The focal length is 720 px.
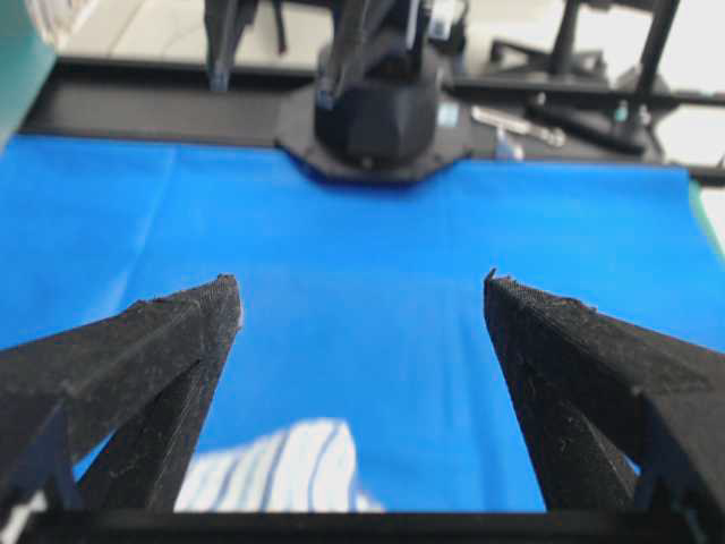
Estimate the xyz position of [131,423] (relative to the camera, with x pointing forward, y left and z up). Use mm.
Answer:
(132, 40, -29)

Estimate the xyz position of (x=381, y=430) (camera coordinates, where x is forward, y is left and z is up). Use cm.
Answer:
(48.6, -2.1, -11.0)

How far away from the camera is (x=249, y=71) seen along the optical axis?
0.89 meters

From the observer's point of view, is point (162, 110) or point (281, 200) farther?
point (162, 110)

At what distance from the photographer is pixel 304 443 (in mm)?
440

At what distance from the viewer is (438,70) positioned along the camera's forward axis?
717 millimetres

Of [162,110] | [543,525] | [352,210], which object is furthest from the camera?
[162,110]

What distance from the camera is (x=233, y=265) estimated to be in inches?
24.19

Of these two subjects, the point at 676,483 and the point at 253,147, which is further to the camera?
the point at 253,147

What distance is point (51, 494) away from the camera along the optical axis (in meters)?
0.09

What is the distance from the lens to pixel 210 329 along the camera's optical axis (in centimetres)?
14.4

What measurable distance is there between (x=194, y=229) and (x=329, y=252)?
12.6 centimetres

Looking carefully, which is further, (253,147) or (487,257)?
(253,147)

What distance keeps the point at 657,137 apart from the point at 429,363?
47.3 cm

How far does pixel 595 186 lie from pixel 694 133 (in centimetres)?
20.9

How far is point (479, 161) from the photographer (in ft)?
2.48

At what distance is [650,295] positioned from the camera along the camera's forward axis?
1.981 ft

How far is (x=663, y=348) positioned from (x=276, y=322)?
46.6cm

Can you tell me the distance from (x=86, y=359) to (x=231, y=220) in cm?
56.8

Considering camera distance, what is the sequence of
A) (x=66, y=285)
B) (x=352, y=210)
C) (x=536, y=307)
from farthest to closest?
1. (x=352, y=210)
2. (x=66, y=285)
3. (x=536, y=307)

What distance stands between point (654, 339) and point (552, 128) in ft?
2.52

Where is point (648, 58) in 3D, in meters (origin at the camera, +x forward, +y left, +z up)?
(0.850, -0.354, 0.247)

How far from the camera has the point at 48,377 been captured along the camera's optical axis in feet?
0.32
